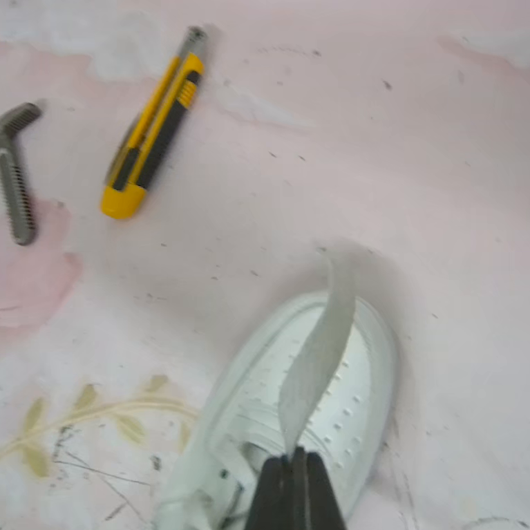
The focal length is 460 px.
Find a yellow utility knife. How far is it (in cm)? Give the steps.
Location: (144, 148)
Edge pixels: (110, 216), (202, 30)
Size in pixels = √((202 − 110)² + (216 − 30)²) = 208 px
Real size ≈ 15.7 cm
Distance from the camera = focal length × real size ÷ size in pixels = 460 × 15.7 ÷ 208 = 34.7 cm
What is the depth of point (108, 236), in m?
0.363
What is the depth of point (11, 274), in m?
0.382
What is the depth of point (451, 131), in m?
0.302
